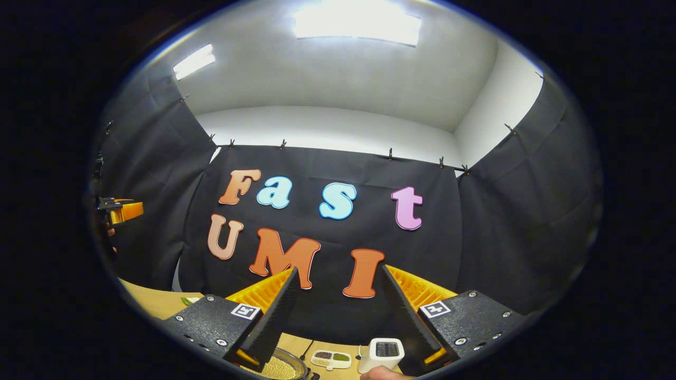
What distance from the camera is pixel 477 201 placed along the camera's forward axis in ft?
2.443

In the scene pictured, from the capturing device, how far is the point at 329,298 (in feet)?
2.189

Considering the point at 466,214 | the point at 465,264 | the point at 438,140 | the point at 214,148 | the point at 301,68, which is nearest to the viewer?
the point at 465,264

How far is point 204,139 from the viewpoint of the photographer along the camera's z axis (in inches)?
41.85

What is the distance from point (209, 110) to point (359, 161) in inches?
125.44

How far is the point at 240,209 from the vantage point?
2.906 feet

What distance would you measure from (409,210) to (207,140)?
5.566 ft

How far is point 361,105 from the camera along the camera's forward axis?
1991mm

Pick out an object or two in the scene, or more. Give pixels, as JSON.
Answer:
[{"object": "white boxy gadget", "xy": [382, 354]}]

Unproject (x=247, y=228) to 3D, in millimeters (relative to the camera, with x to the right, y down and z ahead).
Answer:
(-502, 213, 828)

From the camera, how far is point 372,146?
181.0 cm

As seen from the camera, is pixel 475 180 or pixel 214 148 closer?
pixel 475 180

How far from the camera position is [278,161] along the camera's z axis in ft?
3.564

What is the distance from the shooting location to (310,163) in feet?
3.425

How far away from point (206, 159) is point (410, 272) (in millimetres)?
1717

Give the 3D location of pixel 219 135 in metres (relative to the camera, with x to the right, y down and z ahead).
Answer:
(-1.708, -0.950, 1.861)

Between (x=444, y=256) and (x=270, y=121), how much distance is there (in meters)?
2.410

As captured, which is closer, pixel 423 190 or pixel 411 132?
pixel 423 190
